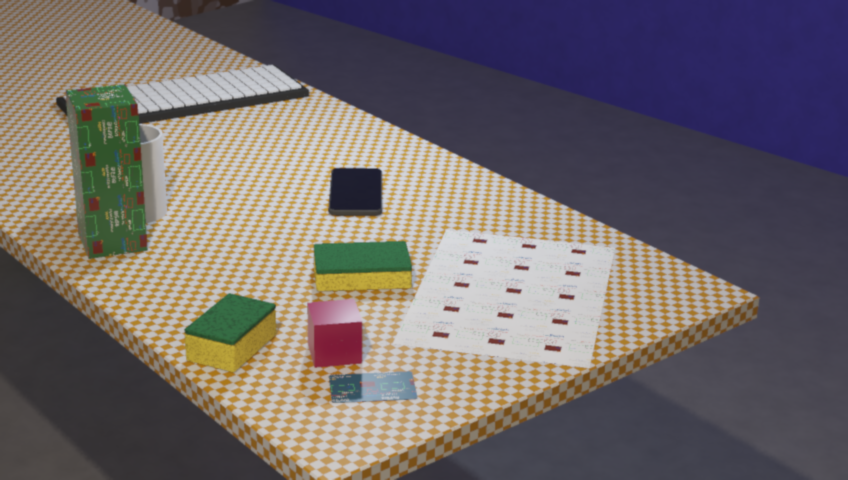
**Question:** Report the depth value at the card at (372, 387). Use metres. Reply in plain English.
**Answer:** Roughly 1.46 m.

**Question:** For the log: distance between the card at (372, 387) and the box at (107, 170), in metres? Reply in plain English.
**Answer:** Close to 0.44 m.

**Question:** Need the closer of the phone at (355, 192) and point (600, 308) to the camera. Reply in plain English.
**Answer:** Point (600, 308) is nearer.

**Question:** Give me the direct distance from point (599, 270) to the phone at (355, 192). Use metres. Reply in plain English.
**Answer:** roughly 0.36 m

